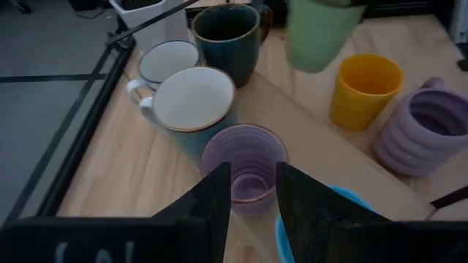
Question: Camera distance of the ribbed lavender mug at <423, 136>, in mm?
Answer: Approximately 277 mm

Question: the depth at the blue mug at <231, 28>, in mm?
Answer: Approximately 370 mm

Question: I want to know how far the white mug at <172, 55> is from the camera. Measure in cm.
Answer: Approximately 33.6 cm

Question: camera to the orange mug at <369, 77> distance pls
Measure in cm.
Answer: Approximately 38.0 cm

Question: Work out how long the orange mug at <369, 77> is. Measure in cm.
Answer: Approximately 12.2 cm

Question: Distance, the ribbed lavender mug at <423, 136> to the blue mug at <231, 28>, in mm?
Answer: Approximately 299 mm

